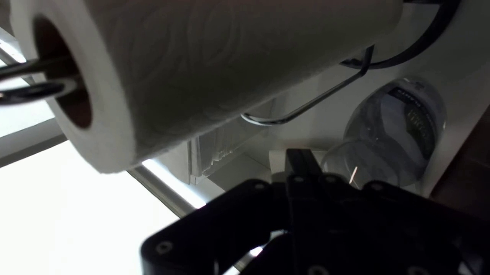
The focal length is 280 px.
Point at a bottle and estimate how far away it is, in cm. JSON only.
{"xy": [395, 125], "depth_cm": 23.9}
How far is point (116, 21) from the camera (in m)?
0.07
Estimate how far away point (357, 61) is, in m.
0.33
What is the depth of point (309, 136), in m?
0.47
